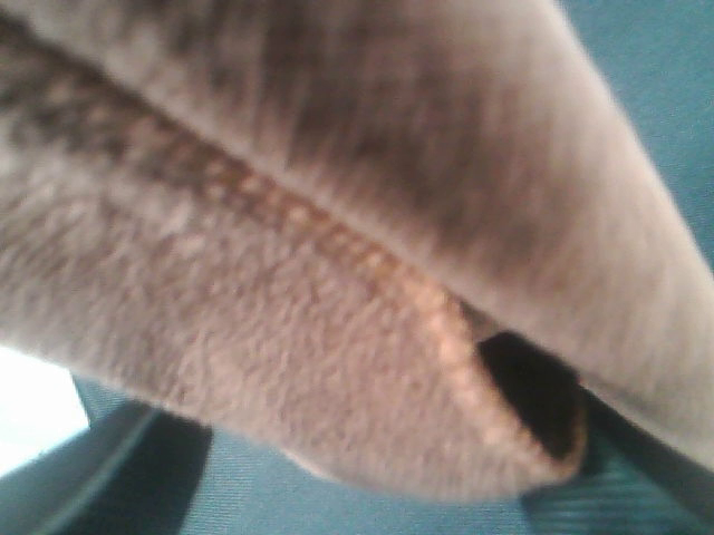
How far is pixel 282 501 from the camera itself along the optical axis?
326 millimetres

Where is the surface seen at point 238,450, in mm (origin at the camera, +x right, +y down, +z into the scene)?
(-74, 126, 348)

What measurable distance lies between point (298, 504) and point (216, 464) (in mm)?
61

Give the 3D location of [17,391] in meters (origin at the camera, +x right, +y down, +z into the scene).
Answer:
(-0.658, 0.278, 1.091)

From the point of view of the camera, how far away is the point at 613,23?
15.87 inches

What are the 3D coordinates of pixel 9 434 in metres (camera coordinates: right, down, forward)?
(-0.627, 0.336, 1.016)

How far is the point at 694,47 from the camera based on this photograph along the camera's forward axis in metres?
0.373

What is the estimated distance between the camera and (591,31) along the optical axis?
1.333ft

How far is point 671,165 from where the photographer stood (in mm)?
343

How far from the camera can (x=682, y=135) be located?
1.143ft

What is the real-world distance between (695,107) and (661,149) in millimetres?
36

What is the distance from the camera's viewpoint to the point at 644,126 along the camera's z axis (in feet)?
1.183

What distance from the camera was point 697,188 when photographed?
0.331 m

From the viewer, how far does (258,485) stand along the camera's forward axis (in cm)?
33.5
